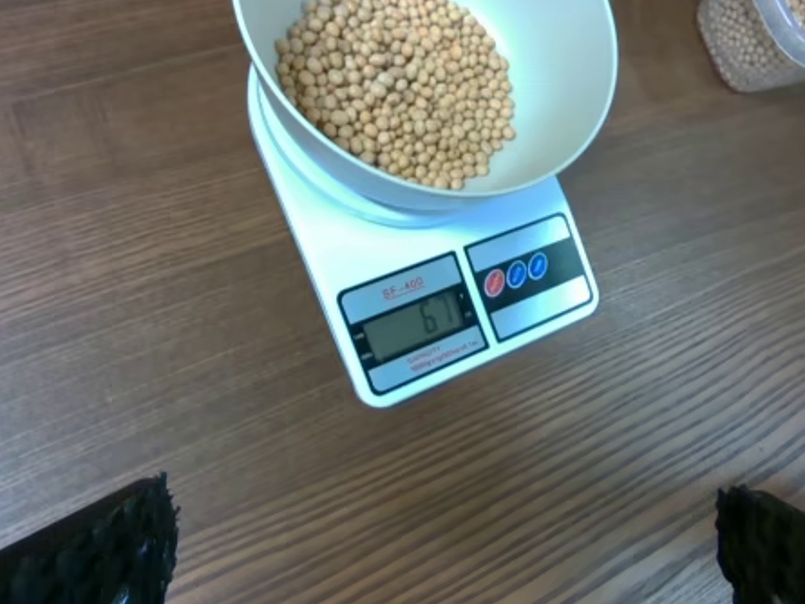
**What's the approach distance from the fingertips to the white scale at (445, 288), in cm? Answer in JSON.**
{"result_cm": 21.1}

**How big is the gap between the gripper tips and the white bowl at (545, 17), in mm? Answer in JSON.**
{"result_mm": 276}

